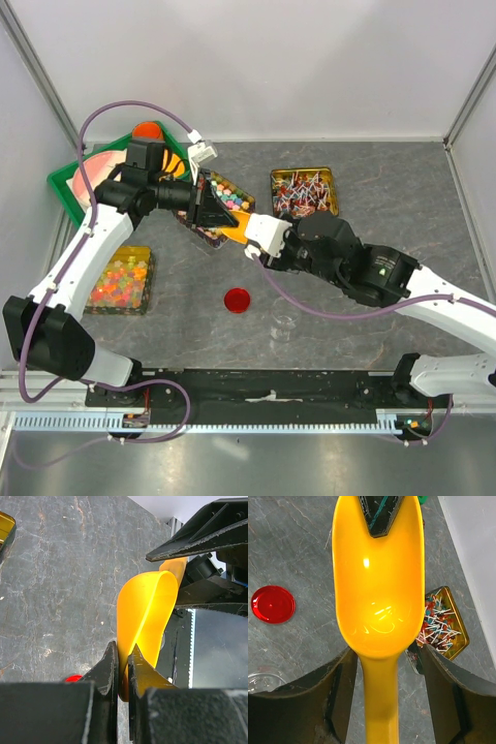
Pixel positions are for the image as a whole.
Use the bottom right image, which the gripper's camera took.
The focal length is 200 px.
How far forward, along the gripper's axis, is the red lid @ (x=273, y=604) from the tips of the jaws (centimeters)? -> 16.3
